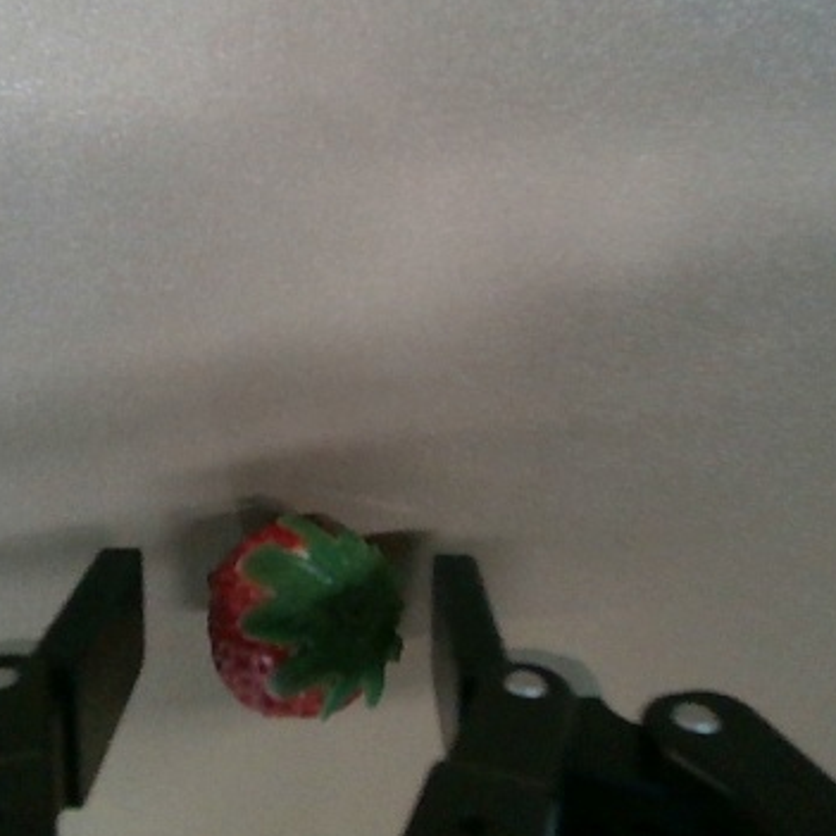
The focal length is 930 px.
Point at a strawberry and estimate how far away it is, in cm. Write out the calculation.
Position in the image: (306, 608)
Endpoints: (304, 515), (304, 715)
Span in the image = 715 - 515 = 200 px
Real span ≈ 3.0 cm
Distance = focal length · real span / span in the image = 930 · 3.0 / 200 = 13.9 cm
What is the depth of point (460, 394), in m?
0.155
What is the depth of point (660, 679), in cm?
16.9
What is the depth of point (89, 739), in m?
0.127
